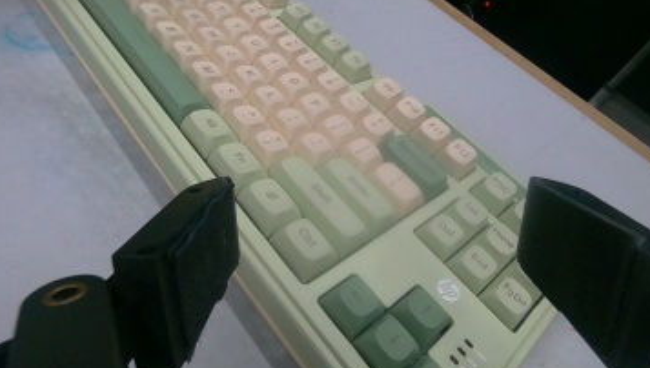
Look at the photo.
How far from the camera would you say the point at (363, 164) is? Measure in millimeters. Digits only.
187
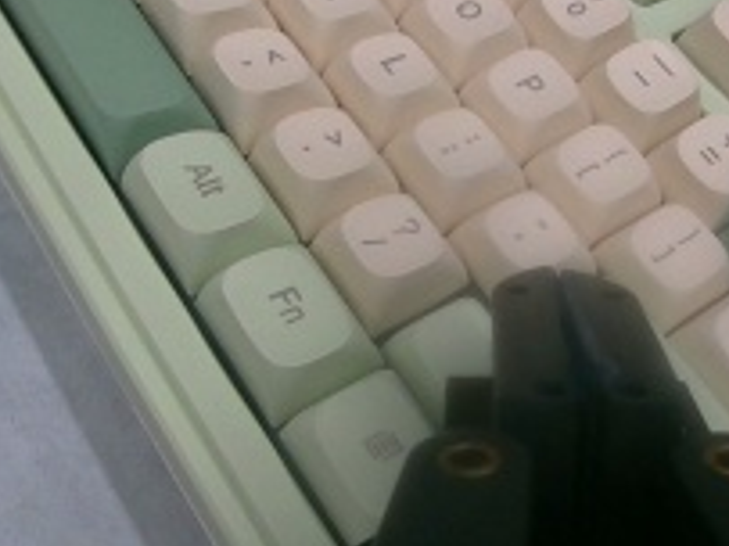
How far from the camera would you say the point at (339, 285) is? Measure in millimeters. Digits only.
115
